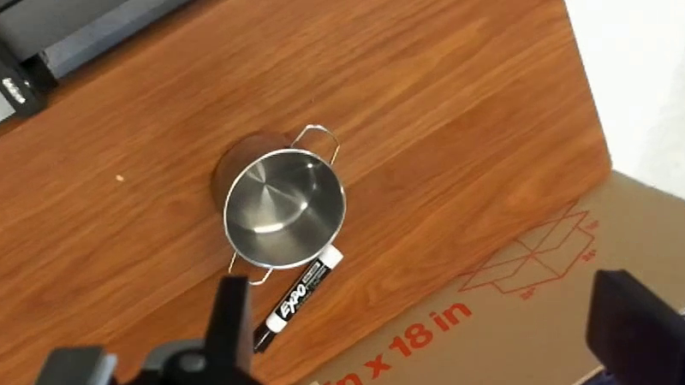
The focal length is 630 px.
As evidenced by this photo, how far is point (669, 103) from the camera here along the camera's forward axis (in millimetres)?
1461

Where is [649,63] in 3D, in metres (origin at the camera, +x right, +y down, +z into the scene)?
(0.663, -0.278, 1.410)

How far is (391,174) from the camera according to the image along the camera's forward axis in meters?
0.56

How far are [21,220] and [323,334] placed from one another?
10.97 inches

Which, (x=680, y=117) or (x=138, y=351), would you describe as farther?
(x=680, y=117)

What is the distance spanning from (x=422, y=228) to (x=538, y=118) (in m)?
0.15

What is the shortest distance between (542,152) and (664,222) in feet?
0.40

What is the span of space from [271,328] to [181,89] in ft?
0.75

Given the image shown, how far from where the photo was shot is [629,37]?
1.37 m

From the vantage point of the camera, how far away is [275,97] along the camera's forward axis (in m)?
0.50

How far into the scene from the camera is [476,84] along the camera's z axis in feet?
1.83

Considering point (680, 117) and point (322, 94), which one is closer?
point (322, 94)

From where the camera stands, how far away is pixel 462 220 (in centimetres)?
60.0

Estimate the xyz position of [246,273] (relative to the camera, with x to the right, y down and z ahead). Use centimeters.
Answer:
(-8.4, 7.1, 54.1)

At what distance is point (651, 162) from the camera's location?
4.929 feet

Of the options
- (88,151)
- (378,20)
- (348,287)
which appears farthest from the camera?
(348,287)

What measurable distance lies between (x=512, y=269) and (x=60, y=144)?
0.41 metres

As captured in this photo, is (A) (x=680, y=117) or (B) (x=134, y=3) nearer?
(B) (x=134, y=3)

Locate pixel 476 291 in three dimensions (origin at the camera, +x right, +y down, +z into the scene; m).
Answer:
(0.128, 0.095, 0.605)

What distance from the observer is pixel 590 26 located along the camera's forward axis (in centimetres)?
133.5

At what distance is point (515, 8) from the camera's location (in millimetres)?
549

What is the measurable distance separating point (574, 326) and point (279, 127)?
0.971 feet

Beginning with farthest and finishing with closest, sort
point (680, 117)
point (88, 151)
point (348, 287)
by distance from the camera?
point (680, 117), point (348, 287), point (88, 151)
